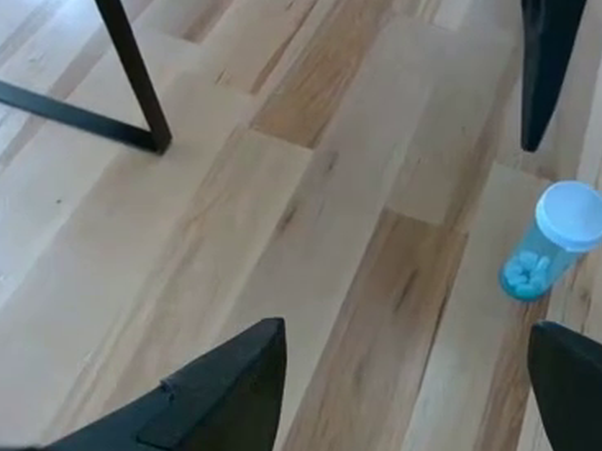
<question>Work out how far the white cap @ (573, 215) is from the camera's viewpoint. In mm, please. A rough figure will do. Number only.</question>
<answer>180</answer>
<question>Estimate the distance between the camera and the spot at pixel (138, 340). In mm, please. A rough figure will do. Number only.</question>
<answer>226</answer>
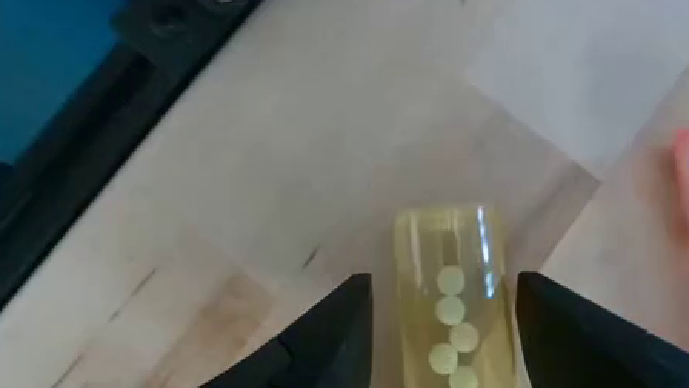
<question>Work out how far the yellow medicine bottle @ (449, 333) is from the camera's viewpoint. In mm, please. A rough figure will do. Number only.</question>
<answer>109</answer>
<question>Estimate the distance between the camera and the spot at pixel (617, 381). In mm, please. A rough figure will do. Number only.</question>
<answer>61</answer>
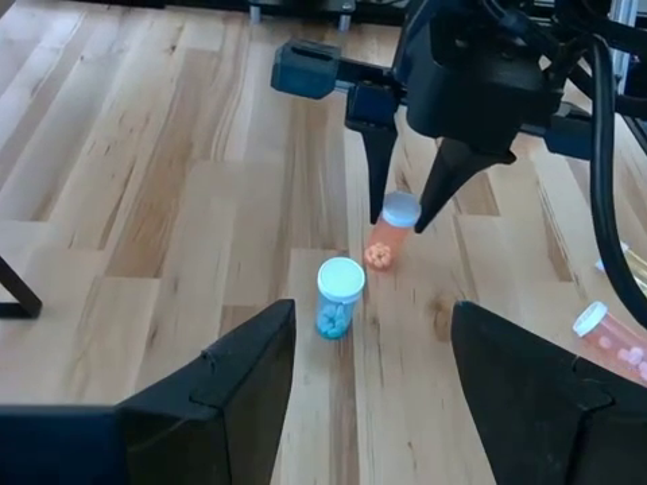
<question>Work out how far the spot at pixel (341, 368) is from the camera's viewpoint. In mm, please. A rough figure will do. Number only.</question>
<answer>272</answer>
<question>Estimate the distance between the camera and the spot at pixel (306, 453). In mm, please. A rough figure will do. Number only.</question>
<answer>242</answer>
